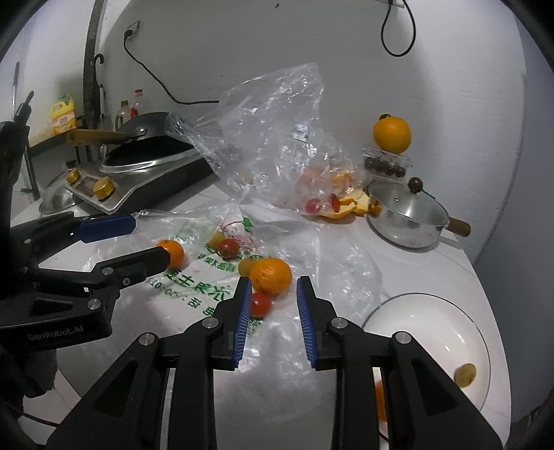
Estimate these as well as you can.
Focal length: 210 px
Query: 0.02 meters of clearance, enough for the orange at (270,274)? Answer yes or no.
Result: No.
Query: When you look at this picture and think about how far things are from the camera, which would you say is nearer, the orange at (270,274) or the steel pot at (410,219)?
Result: The orange.
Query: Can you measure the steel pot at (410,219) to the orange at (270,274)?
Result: Roughly 0.231 meters.
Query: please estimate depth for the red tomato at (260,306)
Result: Roughly 0.197 meters.
